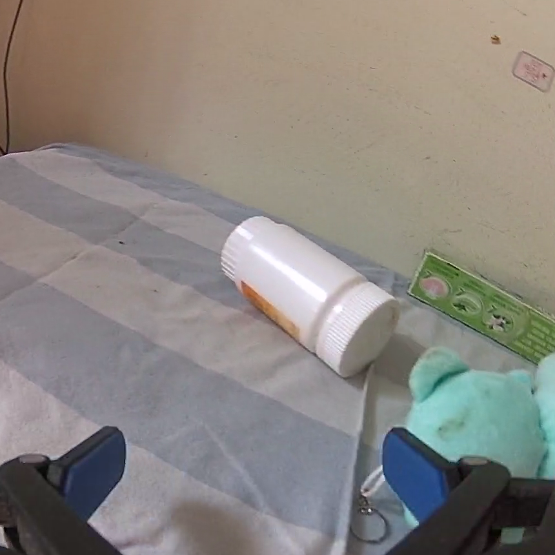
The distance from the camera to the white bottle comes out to 223 mm.
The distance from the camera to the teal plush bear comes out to 160 mm.
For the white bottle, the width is 45 mm.
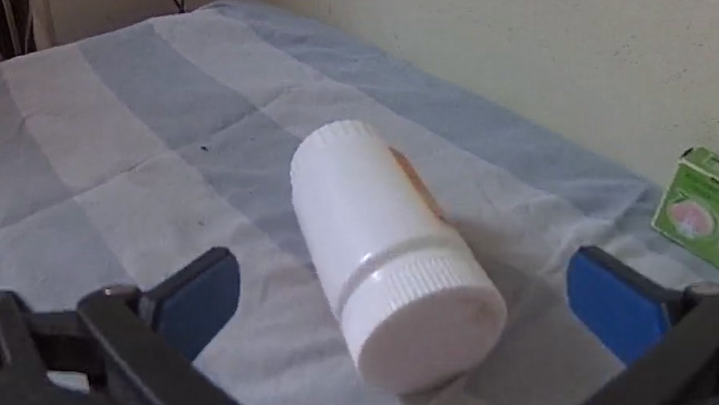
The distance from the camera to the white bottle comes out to 151 mm.
